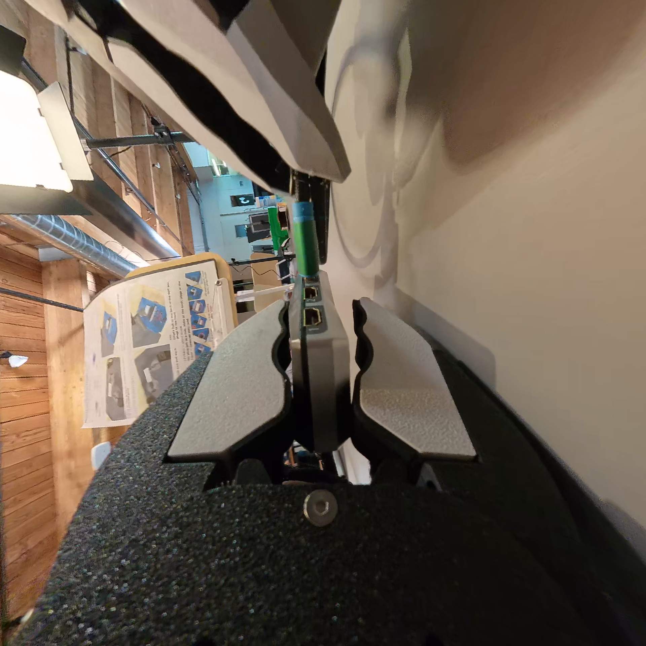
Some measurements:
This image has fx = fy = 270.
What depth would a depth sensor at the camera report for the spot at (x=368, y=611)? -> about 0.04m
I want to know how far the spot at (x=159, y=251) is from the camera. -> about 4.25m
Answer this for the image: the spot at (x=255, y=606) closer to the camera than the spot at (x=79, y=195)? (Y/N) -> Y
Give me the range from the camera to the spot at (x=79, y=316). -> about 3.01m
